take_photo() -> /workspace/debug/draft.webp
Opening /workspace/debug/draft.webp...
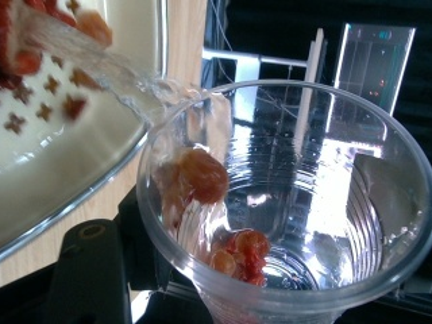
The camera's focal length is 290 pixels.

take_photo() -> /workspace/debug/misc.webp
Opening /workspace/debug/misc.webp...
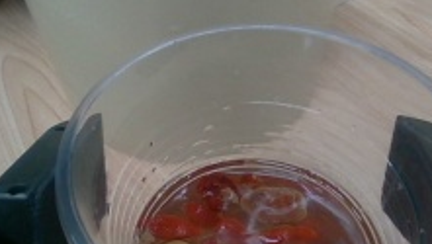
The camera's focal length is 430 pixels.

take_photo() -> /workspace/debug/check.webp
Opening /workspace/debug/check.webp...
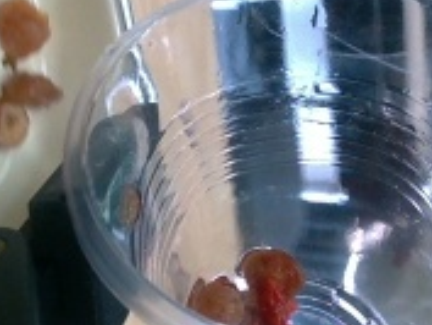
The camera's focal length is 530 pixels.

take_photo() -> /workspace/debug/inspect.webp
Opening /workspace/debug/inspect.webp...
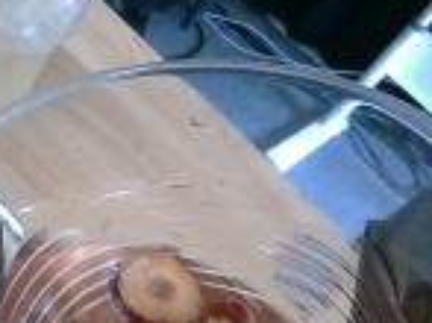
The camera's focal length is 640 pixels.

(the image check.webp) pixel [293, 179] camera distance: 0.156 metres
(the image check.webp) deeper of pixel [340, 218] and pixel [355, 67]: Pixel [340, 218]
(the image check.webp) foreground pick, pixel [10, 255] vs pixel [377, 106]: Pixel [10, 255]
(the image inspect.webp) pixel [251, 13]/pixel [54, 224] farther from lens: Pixel [251, 13]
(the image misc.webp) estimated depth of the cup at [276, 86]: 0.122 metres
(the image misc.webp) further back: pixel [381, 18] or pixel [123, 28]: Pixel [381, 18]
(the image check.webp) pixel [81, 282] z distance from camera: 0.078 metres
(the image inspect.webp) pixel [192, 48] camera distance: 1.833 metres
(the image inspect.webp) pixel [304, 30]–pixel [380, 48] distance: 0.253 metres
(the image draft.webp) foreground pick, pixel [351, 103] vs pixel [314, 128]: Pixel [351, 103]
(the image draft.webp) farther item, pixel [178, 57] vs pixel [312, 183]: Pixel [178, 57]
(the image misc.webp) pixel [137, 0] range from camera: 0.160 metres
